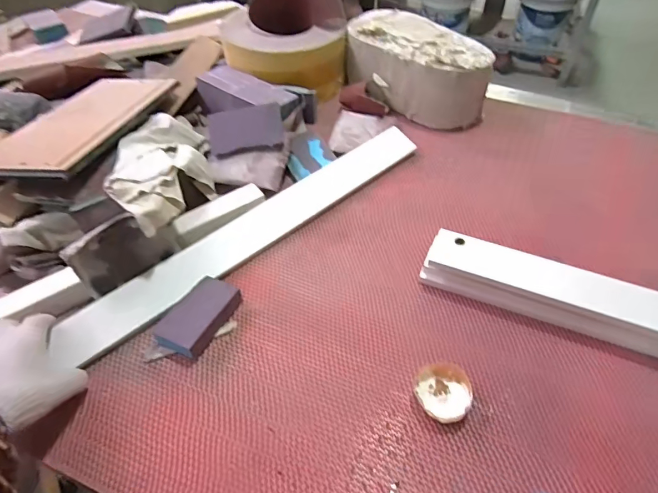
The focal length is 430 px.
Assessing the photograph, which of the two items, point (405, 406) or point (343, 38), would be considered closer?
point (405, 406)

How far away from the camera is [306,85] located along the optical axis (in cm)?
83.0

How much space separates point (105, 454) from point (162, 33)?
0.81 meters

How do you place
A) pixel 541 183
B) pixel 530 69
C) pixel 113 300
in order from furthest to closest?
pixel 530 69
pixel 541 183
pixel 113 300

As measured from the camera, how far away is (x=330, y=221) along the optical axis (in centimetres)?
64.7

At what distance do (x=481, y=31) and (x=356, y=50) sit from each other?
1.93 m

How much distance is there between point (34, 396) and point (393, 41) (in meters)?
0.73

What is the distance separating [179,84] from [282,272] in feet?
1.38

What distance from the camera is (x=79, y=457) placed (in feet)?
1.44

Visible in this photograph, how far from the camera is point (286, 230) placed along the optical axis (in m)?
0.63

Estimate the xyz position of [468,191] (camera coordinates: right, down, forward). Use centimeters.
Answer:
(22.9, -9.0, 68.7)

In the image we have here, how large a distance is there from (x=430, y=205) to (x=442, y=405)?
1.038ft

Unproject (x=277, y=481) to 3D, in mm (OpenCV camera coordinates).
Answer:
(-50, 234, 423)

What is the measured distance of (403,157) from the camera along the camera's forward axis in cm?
72.8

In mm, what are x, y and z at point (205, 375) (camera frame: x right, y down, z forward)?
(-143, 150, 502)

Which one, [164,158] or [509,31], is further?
[509,31]

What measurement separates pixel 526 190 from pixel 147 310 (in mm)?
607

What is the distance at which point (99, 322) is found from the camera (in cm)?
52.6

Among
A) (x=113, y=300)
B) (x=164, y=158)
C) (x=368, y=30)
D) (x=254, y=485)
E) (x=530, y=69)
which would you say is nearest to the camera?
(x=254, y=485)

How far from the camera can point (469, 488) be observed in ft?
1.33

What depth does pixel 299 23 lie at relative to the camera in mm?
838

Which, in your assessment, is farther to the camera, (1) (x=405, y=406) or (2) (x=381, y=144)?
(2) (x=381, y=144)

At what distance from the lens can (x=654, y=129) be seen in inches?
31.38
